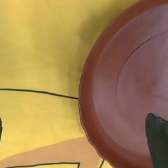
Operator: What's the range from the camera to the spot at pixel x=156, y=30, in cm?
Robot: Close to 21.4 cm.
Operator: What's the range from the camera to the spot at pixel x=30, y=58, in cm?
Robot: Close to 22.3 cm.
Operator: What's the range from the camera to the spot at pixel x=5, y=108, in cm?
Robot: Close to 23.5 cm.
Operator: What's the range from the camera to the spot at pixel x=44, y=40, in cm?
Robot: Close to 21.9 cm.
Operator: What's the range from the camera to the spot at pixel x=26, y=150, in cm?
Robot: Close to 24.8 cm.
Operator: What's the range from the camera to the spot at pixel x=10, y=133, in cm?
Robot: Close to 24.2 cm.
